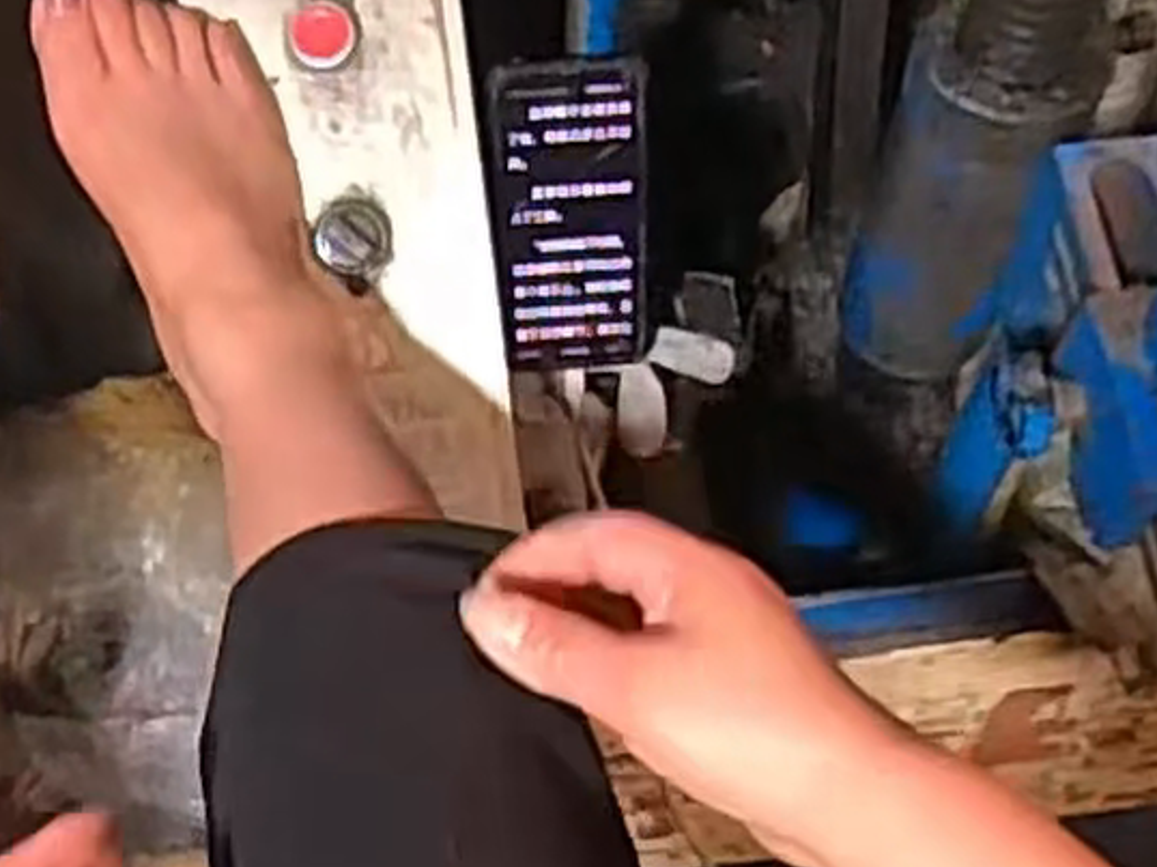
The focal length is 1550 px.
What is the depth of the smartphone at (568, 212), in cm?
75.1
